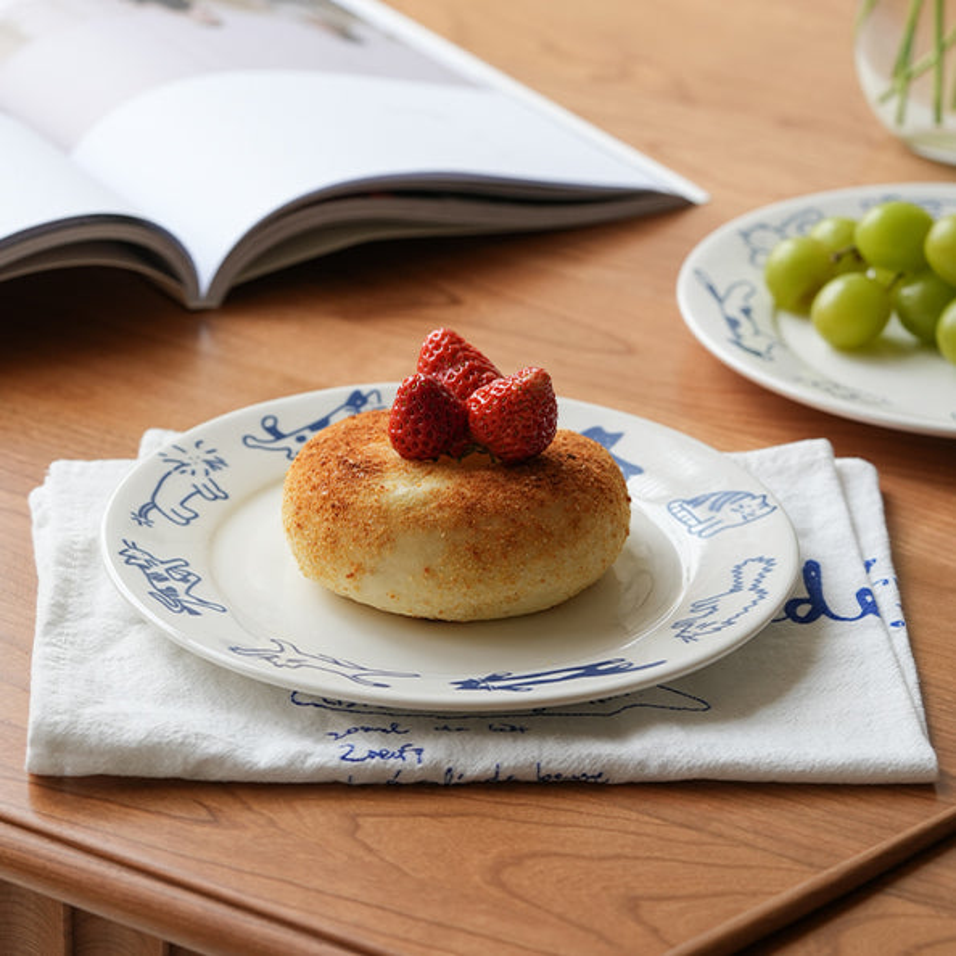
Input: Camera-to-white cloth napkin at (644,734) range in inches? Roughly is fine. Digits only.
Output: 21
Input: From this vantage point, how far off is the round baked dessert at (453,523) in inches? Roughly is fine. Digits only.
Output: 22
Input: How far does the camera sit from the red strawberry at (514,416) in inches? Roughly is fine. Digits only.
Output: 22
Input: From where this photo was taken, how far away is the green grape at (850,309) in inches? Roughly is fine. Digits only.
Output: 29
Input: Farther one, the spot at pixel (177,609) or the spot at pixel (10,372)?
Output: spot at pixel (10,372)
